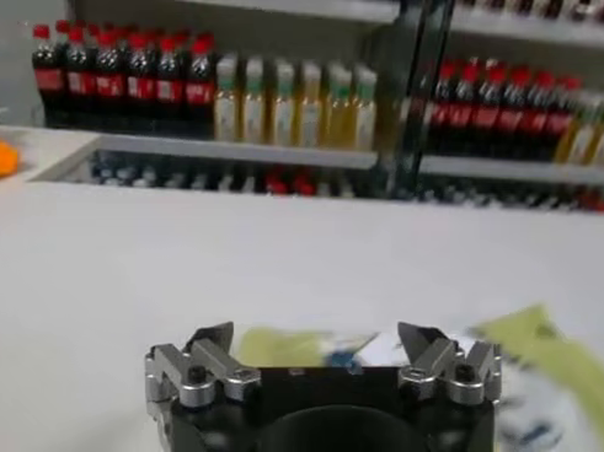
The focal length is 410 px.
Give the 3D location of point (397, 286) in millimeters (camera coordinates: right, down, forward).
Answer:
(95, 61, 405)

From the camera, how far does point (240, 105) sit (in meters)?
1.028

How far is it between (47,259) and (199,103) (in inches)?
28.08

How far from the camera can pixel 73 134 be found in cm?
76.7

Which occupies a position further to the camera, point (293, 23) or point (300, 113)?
point (293, 23)

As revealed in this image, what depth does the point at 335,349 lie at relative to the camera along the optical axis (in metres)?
0.311

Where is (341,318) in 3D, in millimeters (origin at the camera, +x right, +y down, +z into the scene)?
(34, 80, 350)

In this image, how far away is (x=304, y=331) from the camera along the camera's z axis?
33.1 cm

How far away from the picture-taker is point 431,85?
3.072 ft

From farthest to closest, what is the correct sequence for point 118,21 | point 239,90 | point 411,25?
point 118,21
point 239,90
point 411,25

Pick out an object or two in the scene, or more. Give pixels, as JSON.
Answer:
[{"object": "T-shirt", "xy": [540, 367]}]

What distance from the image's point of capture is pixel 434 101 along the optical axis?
105.9 centimetres

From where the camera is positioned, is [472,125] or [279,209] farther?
[472,125]

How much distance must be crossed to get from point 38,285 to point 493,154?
1.130 metres

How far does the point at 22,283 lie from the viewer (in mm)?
345

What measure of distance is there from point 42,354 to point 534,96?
1216mm

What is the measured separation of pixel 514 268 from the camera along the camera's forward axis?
1.524 ft

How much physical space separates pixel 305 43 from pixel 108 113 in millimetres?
624
